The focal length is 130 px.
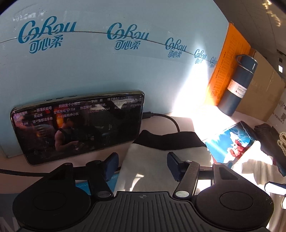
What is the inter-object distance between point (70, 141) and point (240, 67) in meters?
0.45

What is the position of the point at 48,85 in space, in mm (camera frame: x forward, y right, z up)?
(97, -87, 34)

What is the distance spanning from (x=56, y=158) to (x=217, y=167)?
0.517 ft

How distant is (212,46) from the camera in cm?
23.2

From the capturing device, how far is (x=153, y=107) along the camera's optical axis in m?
0.22

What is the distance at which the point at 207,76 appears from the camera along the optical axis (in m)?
0.29

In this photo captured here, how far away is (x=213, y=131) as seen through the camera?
26.5 centimetres

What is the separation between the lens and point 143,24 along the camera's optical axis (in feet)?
0.39

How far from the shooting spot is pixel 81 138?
5.31 inches

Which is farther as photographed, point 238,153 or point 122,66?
point 238,153

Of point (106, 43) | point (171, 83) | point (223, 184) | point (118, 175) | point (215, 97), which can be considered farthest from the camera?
point (215, 97)

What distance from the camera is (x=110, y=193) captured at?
62mm

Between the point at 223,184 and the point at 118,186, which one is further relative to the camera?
the point at 118,186

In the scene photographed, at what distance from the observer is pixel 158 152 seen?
158 mm

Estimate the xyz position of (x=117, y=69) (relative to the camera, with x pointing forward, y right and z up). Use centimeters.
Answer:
(13.7, -2.8, 5.8)

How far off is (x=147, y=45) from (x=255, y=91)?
0.53 metres

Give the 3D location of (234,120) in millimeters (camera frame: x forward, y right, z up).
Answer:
(363, 296, 8)

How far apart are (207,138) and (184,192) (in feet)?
0.66

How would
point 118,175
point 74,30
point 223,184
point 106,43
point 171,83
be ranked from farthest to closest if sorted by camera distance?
1. point 171,83
2. point 118,175
3. point 106,43
4. point 74,30
5. point 223,184

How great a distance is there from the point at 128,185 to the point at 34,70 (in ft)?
0.46

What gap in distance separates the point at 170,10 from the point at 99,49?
10.7cm

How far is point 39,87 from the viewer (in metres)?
0.09

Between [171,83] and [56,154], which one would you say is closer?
[56,154]
